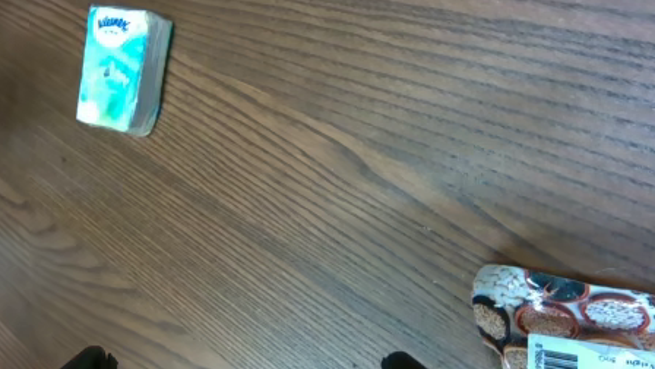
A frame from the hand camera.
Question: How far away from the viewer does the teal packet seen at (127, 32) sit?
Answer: 288 mm.

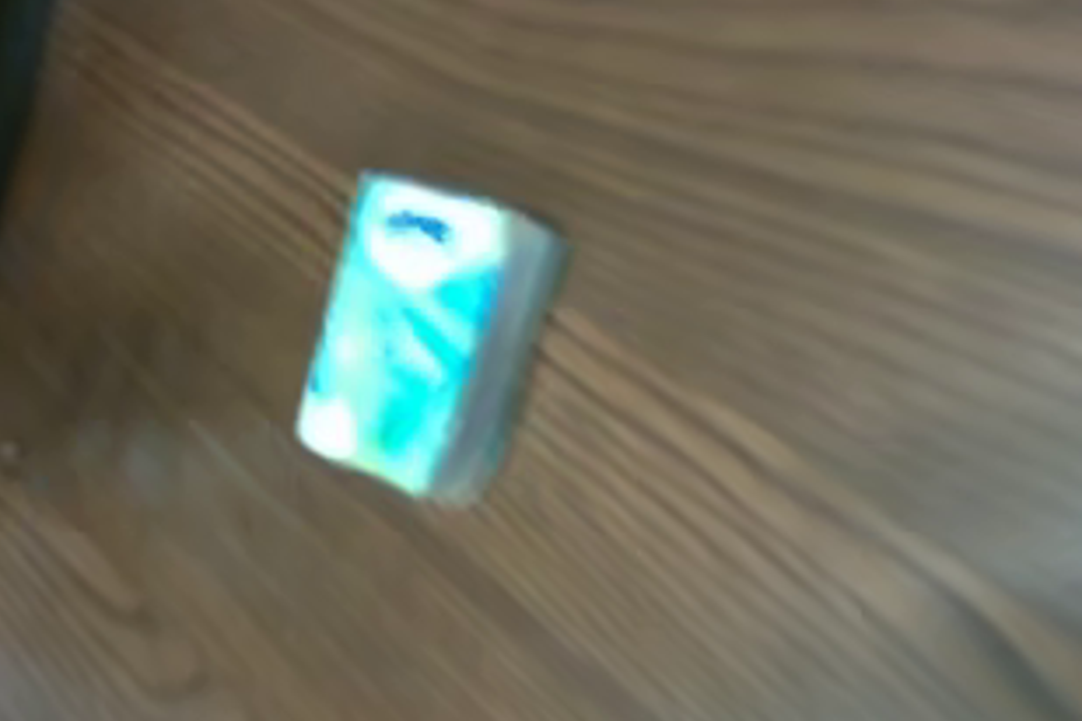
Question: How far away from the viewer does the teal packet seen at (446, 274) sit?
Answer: 284 mm.

